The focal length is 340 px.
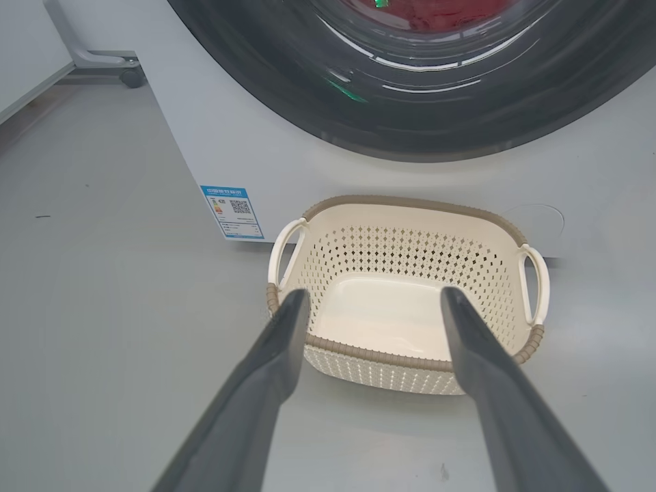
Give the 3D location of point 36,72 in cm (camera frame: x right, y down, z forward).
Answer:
(-69.4, -41.6, 87.3)

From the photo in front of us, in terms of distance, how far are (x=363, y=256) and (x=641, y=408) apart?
16.28 inches

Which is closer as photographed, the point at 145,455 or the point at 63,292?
the point at 145,455

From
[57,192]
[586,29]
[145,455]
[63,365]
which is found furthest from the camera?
[57,192]

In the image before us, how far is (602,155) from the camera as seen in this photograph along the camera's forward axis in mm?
354

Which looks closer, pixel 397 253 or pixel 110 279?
pixel 397 253

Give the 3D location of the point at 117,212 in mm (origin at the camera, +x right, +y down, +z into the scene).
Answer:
(-392, -63, 681)

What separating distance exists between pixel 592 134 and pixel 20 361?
777 millimetres

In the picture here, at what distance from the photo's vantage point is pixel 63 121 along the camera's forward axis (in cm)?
93.6

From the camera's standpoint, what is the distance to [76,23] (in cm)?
92.5

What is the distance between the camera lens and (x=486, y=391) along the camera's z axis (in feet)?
0.24

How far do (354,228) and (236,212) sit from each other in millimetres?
181

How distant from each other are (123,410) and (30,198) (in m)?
0.54

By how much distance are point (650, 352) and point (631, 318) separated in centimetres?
5.6

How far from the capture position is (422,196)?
17.38 inches

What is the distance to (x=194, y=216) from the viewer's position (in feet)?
2.15

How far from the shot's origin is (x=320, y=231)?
45.5 centimetres

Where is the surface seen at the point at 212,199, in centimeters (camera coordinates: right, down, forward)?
(-16.2, -6.7, 51.0)

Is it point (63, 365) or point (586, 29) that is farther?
point (63, 365)

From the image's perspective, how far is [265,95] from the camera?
348 millimetres

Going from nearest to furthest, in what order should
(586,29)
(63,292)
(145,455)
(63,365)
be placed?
(586,29) < (145,455) < (63,365) < (63,292)

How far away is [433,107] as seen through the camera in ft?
1.06

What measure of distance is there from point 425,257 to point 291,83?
0.29 m
